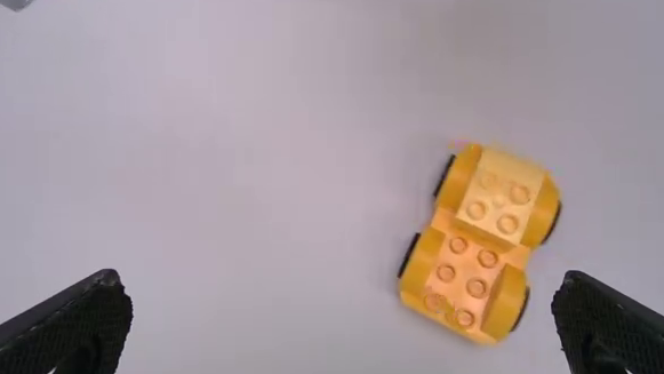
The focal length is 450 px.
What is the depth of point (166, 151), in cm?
29.3
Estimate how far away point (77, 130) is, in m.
0.308
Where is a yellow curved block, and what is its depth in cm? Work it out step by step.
Position in the image: (498, 201)
Edges: (446, 326), (521, 161)
Size in the image = sqrt((521 - 446)^2 + (326 - 161)^2) = 181 px
Actual size ≈ 9.0 cm
Distance = focal length * actual size / size in the image = 450 * 9.0 / 181 = 22.4 cm
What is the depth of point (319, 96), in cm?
29.2
